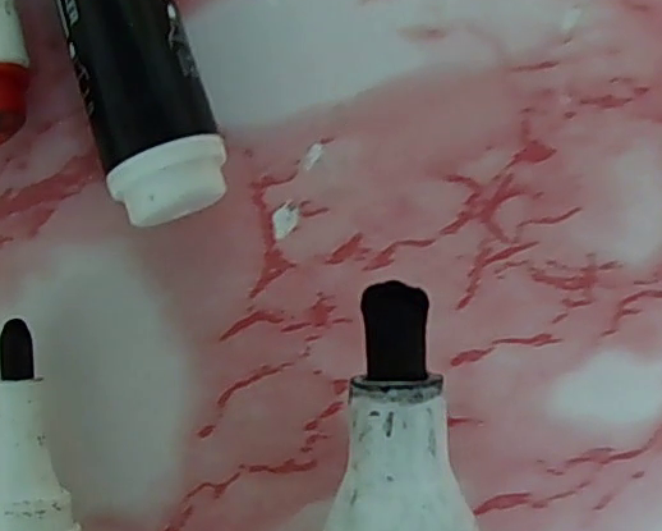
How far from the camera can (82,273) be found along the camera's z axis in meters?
0.114

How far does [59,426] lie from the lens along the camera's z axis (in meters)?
0.112

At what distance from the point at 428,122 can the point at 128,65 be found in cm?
4.1

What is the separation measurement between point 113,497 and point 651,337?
7.8cm

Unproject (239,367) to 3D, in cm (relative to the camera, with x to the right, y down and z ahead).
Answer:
(-1.2, 1.3, 11.4)

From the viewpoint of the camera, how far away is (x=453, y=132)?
0.117m

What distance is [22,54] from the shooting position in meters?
0.106

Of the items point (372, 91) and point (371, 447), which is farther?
point (372, 91)

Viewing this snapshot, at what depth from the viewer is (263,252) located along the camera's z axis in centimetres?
11.5

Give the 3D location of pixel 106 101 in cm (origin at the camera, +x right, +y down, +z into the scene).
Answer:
(-2.8, -2.0, 10.2)

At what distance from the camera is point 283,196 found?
115mm

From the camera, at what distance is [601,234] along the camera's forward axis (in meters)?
0.116

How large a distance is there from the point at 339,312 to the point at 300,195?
0.016 m

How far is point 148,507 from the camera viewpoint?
11.2 centimetres

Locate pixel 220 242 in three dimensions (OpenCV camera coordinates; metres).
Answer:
(-0.015, -0.003, 0.115)

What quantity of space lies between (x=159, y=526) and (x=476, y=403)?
0.046 metres

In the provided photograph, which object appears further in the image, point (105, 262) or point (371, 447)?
point (105, 262)

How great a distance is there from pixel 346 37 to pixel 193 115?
0.087 feet

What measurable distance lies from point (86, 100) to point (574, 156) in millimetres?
66

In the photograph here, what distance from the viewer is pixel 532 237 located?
0.116 meters
